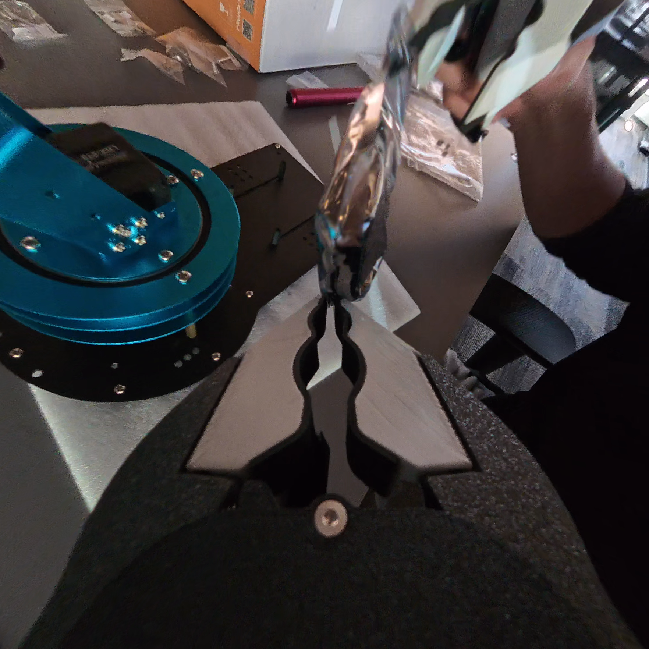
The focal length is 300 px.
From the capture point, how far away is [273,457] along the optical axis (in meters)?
0.066

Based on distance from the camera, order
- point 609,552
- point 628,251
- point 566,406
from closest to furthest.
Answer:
point 609,552
point 566,406
point 628,251

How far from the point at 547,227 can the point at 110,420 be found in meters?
0.503

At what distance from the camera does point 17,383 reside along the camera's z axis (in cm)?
17.6

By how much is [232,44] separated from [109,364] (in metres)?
0.424

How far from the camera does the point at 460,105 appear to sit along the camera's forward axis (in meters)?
0.228

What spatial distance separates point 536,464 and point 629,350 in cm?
31.7

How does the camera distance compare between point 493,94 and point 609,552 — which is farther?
point 609,552

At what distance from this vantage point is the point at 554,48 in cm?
14.6

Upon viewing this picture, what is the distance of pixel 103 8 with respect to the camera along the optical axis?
34.0 centimetres

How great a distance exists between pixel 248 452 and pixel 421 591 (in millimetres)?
41

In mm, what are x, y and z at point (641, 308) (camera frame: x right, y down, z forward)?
(329, -16, 295)

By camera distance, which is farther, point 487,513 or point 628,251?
point 628,251

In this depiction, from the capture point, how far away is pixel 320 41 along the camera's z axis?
406 mm

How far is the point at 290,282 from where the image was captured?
250 mm

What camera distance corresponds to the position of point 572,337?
429mm

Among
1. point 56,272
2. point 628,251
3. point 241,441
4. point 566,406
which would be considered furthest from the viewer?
point 628,251

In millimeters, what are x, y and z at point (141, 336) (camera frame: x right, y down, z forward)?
(-93, 7, 155)

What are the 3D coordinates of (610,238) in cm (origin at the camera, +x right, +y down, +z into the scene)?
(34.1, -10.1, 34.1)

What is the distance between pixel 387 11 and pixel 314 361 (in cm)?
59.9

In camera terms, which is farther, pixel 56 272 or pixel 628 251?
pixel 628 251

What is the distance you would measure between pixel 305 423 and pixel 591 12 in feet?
0.796

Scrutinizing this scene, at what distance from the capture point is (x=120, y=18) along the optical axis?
34.1 cm
